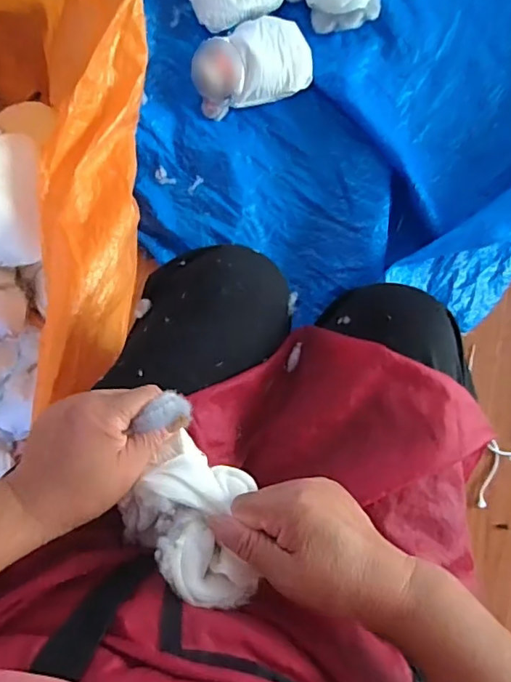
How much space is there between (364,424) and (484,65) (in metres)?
0.713

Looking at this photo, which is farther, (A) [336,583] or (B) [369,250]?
(B) [369,250]

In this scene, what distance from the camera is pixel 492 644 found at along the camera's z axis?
1.004ft

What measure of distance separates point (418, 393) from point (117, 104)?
571 millimetres

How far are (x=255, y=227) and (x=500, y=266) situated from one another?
0.360 m

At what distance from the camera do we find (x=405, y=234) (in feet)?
2.672

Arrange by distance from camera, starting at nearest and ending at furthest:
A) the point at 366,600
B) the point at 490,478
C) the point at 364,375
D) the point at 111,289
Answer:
the point at 366,600 < the point at 364,375 < the point at 111,289 < the point at 490,478

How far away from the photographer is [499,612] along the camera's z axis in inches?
30.99

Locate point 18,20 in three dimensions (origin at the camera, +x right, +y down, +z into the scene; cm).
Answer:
(-37.2, -50.1, 81.3)

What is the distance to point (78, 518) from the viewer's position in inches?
13.65

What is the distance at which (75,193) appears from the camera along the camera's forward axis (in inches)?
26.28

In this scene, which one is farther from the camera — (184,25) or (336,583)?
(184,25)

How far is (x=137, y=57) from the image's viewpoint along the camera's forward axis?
2.367 ft

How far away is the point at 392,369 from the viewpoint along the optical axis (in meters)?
0.429

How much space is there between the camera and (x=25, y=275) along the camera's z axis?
0.760m

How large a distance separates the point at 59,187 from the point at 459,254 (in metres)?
0.559

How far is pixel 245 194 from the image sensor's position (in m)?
0.815

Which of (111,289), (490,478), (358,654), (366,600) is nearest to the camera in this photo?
(366,600)

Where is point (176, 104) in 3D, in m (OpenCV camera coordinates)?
(-0.129, -0.379, 0.850)

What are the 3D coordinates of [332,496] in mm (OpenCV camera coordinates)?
(49, 101, 349)

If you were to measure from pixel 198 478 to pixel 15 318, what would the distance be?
18.93 inches

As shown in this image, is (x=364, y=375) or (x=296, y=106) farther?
(x=296, y=106)

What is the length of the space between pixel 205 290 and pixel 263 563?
0.228 meters
